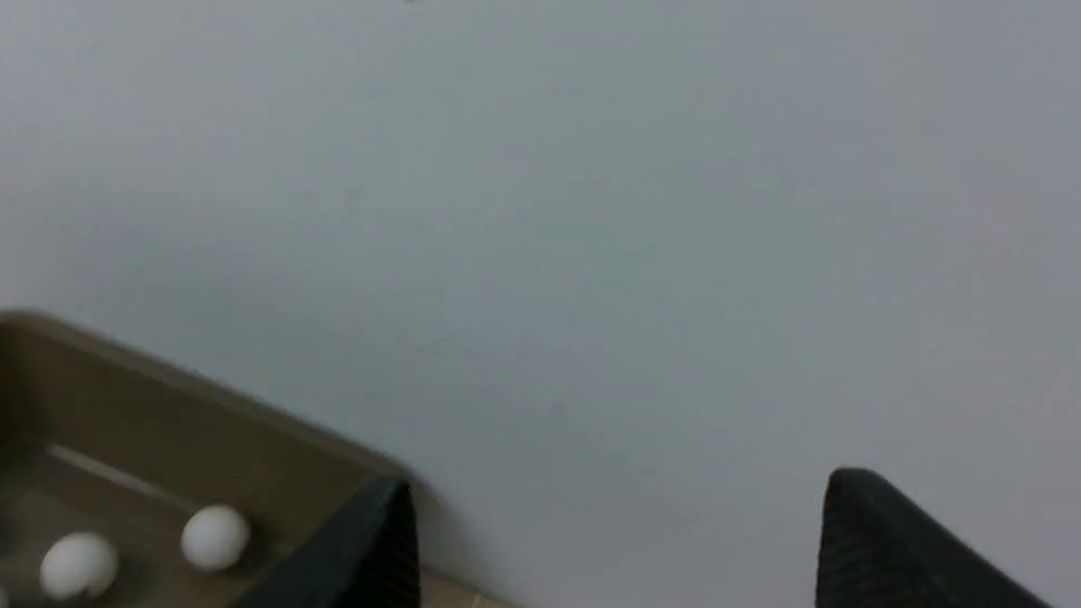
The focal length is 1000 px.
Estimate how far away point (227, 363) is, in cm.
61.9
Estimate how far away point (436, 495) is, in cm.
64.4
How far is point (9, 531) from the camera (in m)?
0.620
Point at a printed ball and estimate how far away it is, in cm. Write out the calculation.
Location: (80, 557)
Edge pixels: (79, 532), (79, 598)
Apparent size = 598 - 532 = 66 px
Physical size: about 3.8 cm
Distance = focal length * physical size / apparent size = 1000 * 3.8 / 66 = 57.6 cm
